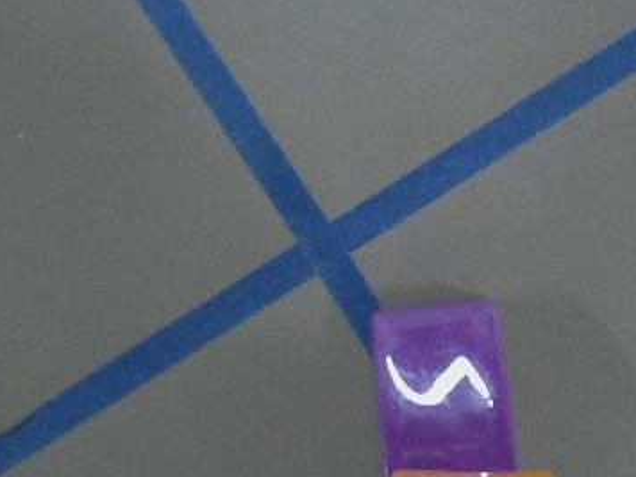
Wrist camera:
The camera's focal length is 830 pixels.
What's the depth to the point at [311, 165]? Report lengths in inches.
Estimated at 8.8 in.
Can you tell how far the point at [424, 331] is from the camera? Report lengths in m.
The camera is 0.195 m from the point at [424, 331].
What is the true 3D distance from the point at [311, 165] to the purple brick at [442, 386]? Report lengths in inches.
2.7 in or so.
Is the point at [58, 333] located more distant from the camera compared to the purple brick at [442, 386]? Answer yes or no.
Yes
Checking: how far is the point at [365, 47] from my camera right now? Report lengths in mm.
The point at [365, 47] sits about 221 mm away.
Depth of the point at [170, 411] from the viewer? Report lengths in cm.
About 22.5 cm.
